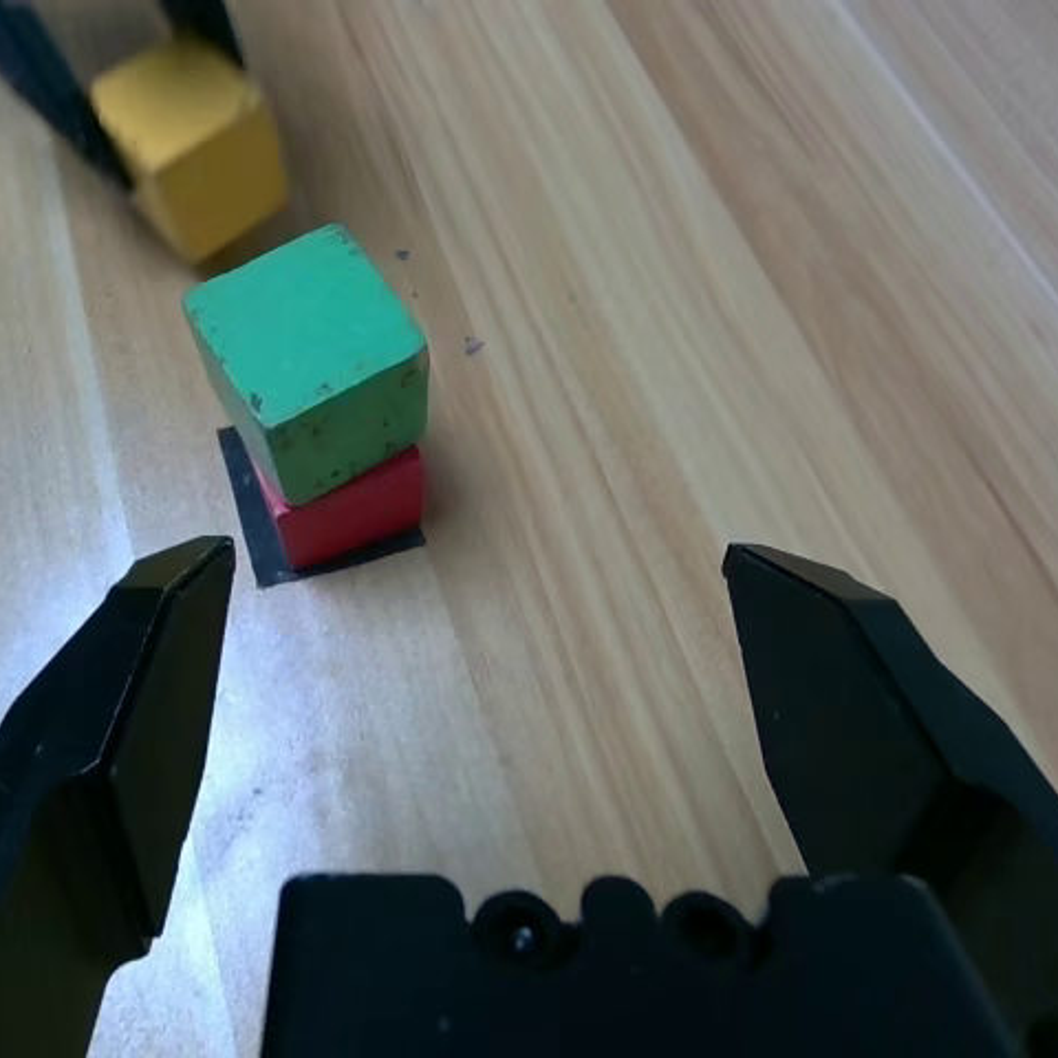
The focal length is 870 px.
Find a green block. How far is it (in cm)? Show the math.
Location: (314, 351)
Endpoints: (261, 256), (374, 463)
Size in the image = sqrt((374 - 261)^2 + (463 - 256)^2) = 236 px
Physical size: about 5.3 cm
Depth = focal length * physical size / size in the image = 870 * 5.3 / 236 = 19.5 cm
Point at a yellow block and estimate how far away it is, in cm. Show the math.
Location: (186, 120)
Endpoints: (133, 173), (270, 112)
Size in the image = sqrt((270 - 133)^2 + (173 - 112)^2) = 150 px
Physical size: about 4.4 cm
Depth = focal length * physical size / size in the image = 870 * 4.4 / 150 = 25.5 cm
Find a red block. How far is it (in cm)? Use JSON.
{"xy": [378, 505], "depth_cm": 22.9}
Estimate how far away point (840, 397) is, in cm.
27.2
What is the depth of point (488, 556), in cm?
24.9
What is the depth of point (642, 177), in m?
0.31
